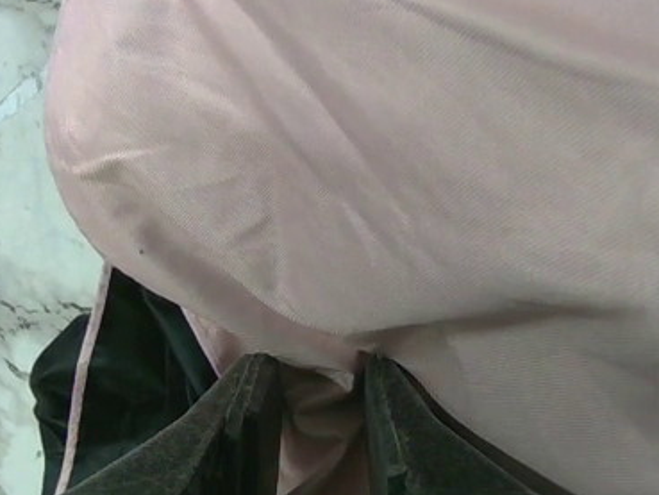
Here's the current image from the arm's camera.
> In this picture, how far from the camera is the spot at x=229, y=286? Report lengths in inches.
5.8 inches
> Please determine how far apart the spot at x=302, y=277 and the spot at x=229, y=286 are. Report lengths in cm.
1.5 centimetres
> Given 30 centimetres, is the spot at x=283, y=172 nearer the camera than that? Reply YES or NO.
YES
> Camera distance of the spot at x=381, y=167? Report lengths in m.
0.139 metres
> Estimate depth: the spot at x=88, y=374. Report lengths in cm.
15.9 centimetres
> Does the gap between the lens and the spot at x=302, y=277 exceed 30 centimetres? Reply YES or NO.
NO
